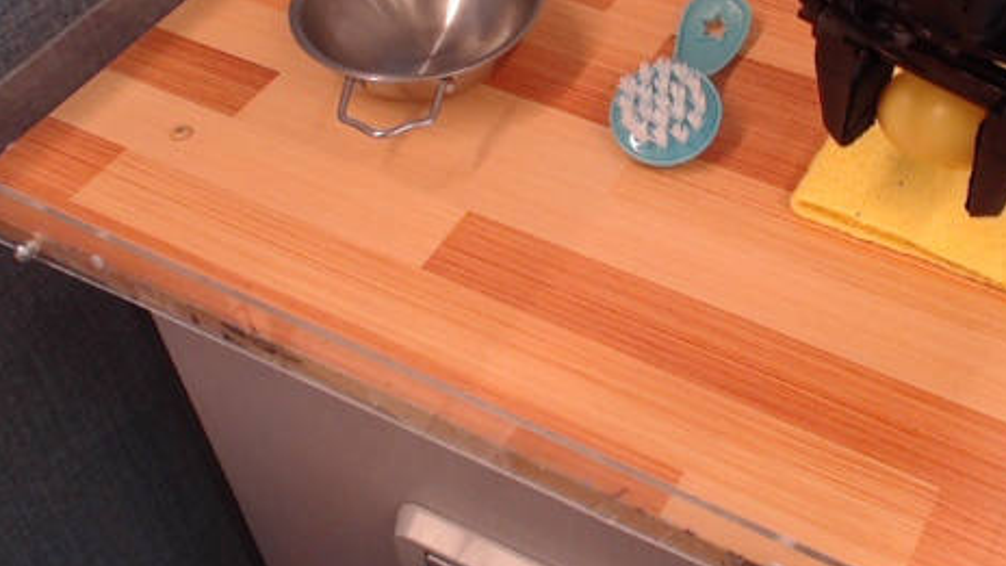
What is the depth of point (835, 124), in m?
0.432
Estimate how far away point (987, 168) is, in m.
0.395
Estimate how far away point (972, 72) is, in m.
0.391
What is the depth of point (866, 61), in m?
0.414
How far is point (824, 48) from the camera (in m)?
0.410
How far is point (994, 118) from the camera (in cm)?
37.9
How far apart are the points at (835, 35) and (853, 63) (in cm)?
1.1
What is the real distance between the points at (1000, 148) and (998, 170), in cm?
0.9
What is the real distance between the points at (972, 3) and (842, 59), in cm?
5.6
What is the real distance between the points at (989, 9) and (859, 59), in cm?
5.5
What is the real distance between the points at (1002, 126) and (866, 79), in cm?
5.5
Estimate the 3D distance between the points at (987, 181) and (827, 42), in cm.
6.5
